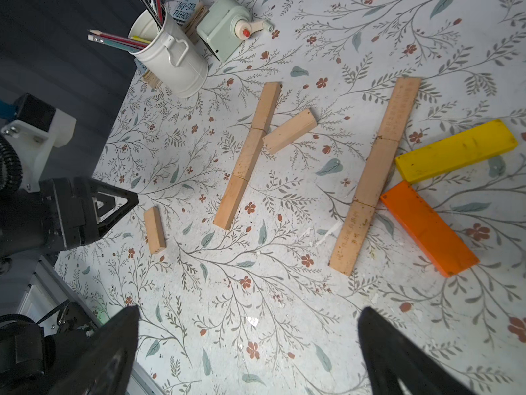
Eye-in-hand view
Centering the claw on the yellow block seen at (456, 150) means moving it 21 cm right and 3 cm up.
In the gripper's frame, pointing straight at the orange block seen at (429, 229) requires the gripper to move down.
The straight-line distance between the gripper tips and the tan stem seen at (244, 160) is 26 cm.
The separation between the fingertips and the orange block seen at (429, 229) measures 21 cm.
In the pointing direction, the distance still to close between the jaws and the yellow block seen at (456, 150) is 16 cm.
